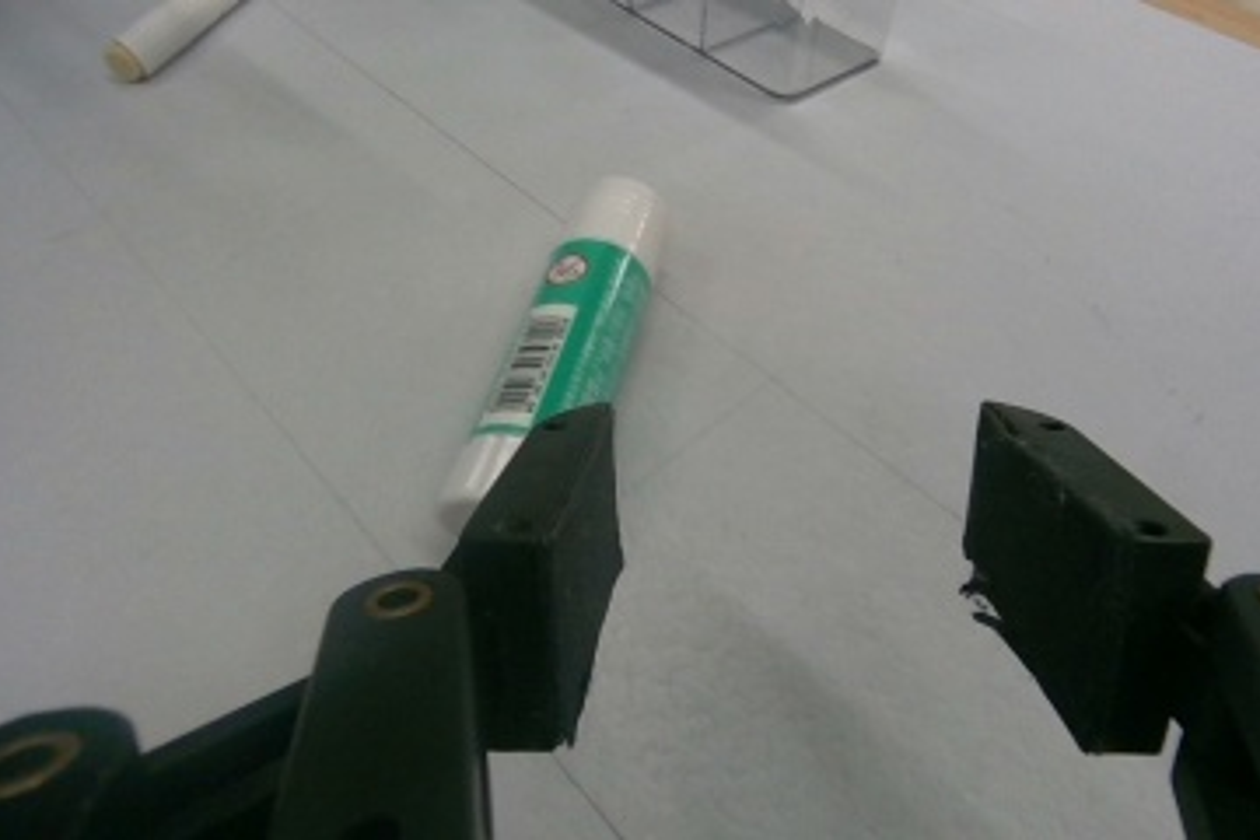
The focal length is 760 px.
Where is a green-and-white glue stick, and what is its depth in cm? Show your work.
Pixel: (561, 376)
Opposite edges: (516, 343), (614, 389)
Apparent span = √((614 − 516)² + (389 − 343)²) = 108 px
True span ≈ 2.2 cm
Distance = focal length × true span / apparent span = 760 × 2.2 / 108 = 15.5 cm
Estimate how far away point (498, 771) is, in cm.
12.8
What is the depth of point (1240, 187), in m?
0.256
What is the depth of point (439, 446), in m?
0.167
